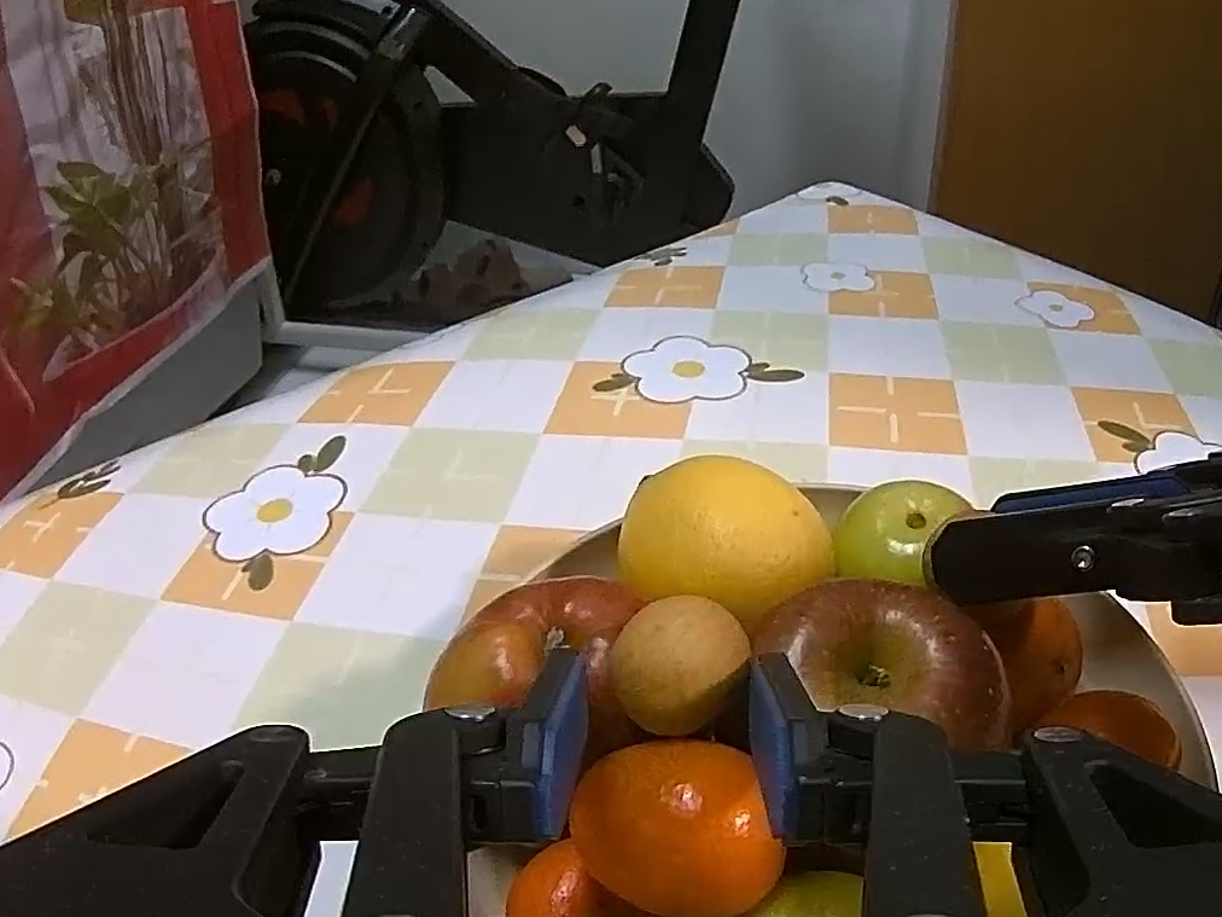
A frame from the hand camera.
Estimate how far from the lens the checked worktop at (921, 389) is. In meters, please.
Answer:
0.366 meters
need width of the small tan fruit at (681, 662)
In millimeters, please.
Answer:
23 millimeters
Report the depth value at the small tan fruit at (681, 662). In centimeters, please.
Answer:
15.6 centimeters
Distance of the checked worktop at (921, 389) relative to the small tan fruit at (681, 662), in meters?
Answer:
0.244 meters
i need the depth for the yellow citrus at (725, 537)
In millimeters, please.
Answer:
218 millimeters
